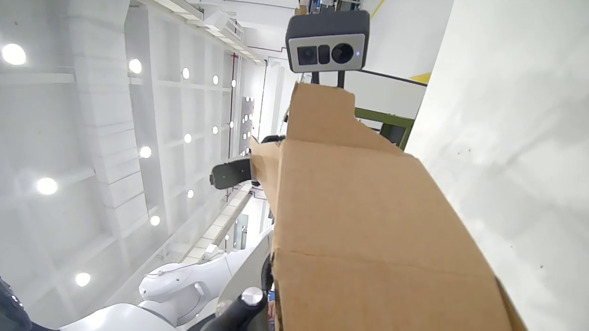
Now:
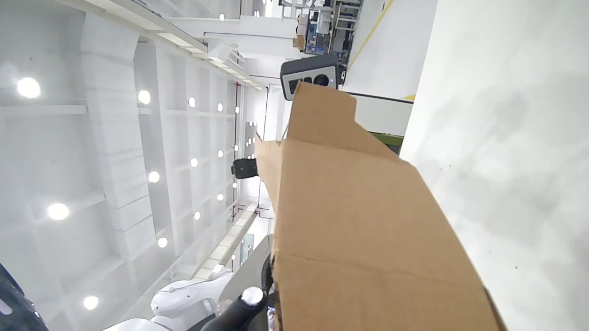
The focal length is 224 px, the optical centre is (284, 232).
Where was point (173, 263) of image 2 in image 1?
[166, 242]
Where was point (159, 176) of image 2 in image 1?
[151, 152]
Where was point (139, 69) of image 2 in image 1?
[130, 36]
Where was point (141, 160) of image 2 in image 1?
[132, 134]
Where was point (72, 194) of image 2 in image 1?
[61, 168]
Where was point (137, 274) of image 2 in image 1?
[129, 252]
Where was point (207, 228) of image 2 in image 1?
[200, 206]
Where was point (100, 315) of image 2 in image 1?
[93, 292]
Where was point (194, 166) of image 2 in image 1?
[188, 142]
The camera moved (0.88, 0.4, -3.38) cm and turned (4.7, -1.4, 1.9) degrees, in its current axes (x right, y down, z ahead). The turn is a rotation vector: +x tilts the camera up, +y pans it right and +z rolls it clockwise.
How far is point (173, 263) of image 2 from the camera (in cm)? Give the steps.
Same point in image 1: (166, 242)
Lens distortion: small
Corrected for the turn = (166, 242) rotated by (-4.7, 1.4, -1.9) degrees = (173, 264)
Disparity in y = 264 - 263 = 1 px, too small to triangulate
Depth ≈ 554.2 cm
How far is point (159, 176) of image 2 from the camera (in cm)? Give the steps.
Same point in image 1: (151, 152)
Lens distortion: small
Corrected for the turn = (151, 152) rotated by (-4.7, 1.4, -1.9) degrees = (159, 177)
Disparity in y = 177 - 176 = 1 px, too small to triangulate
Depth ≈ 501.4 cm
